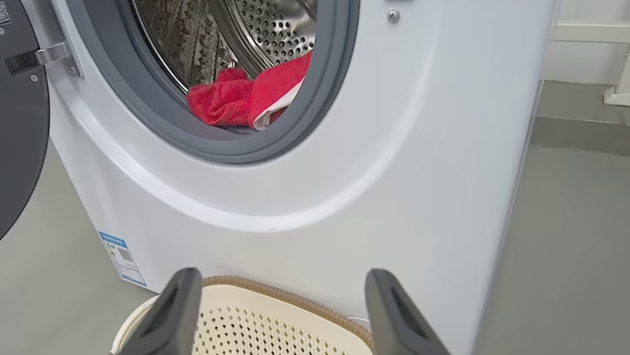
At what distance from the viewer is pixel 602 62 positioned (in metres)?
0.99

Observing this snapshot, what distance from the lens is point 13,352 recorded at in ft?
1.97

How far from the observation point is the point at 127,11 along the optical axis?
485 mm

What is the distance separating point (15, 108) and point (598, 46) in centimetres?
112.2

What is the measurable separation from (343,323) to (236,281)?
15.1 centimetres

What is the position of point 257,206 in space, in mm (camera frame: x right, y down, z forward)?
(-67, 34, 469)

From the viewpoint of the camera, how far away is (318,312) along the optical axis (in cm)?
46.9

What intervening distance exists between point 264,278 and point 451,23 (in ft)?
1.16

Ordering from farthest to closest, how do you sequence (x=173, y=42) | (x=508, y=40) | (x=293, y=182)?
(x=173, y=42) > (x=293, y=182) > (x=508, y=40)

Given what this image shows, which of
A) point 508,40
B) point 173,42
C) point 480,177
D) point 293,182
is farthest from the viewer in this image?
point 173,42

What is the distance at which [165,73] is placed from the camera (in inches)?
20.85

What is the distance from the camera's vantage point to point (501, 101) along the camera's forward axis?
0.945ft

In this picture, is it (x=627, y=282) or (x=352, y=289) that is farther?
(x=627, y=282)

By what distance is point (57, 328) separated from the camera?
63.8 centimetres

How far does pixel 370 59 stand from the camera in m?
0.33

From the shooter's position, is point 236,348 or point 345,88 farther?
point 236,348

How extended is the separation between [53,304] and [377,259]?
62.1cm

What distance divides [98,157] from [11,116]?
0.12 metres

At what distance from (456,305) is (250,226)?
0.752ft

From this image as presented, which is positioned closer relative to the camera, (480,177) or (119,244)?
(480,177)

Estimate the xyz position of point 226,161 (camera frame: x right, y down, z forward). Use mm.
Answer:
(-100, -17, 460)

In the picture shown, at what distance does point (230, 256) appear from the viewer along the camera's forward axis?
518mm

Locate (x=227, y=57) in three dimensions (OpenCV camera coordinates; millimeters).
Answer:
(-135, -184, 640)
